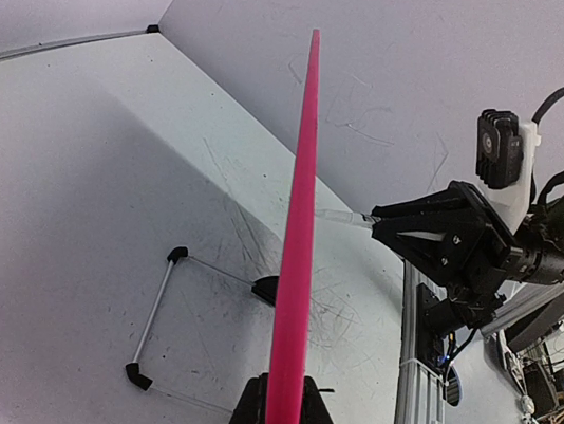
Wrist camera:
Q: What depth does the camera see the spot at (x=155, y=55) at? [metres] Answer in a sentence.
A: Seen from the camera, the spot at (x=155, y=55) lies at a depth of 0.587 m.
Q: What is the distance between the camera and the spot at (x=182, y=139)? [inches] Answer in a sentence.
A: From the lens, the spot at (x=182, y=139) is about 19.5 in away.
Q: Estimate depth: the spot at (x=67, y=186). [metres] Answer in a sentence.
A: In this image, the depth of the spot at (x=67, y=186) is roughly 0.321 m.
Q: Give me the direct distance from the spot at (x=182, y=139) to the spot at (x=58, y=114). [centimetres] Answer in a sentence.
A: Going straight from the spot at (x=182, y=139) to the spot at (x=58, y=114) covers 18.2 cm.
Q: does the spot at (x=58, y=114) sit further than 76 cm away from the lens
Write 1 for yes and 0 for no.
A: 0
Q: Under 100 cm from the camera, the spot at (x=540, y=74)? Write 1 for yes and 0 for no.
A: 1
